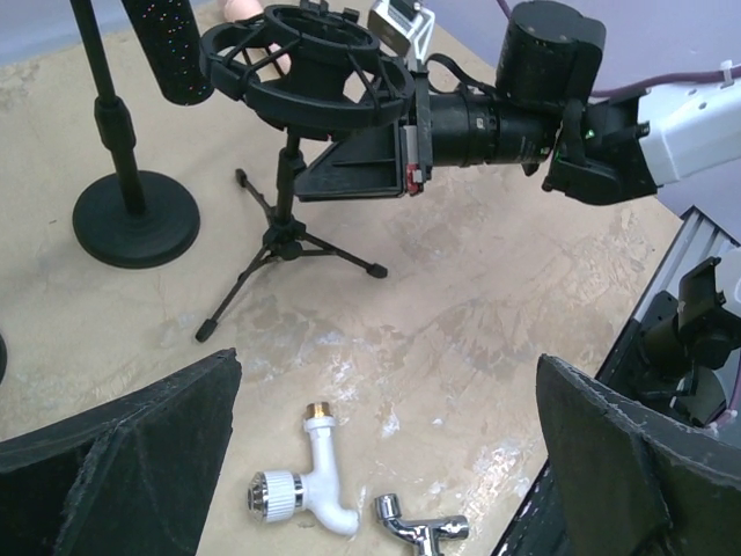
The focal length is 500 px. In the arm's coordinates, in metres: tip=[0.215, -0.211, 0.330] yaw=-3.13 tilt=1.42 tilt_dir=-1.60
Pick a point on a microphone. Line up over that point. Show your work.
Microphone: pixel (177, 34)
Going straight down, the gripper lands at: (299, 512)
Offset right in the picture: about -0.128 m
Offset up in the picture: about 0.251 m
Picture right, in the arm's axes = (cos(yaw), sin(yaw)) = (cos(-3.13), sin(-3.13)) = (-1.000, -0.012)
Picture up, in the arm's axes = (-sin(yaw), cos(yaw)) = (0.012, -1.000)
Move = offset right * picture right + offset up * picture up = -0.128 * (-1.000, -0.012) + 0.251 * (0.012, -1.000) = (0.131, -0.249) m
New position = tip + move = (0.215, -0.211) + (0.131, -0.249) = (0.346, -0.460) m
Length of the move = sqrt(0.131^2 + (-0.249)^2) = 0.281 m
Lined up to begin with (within 0.02 m)? 0.281 >= 0.02, so no
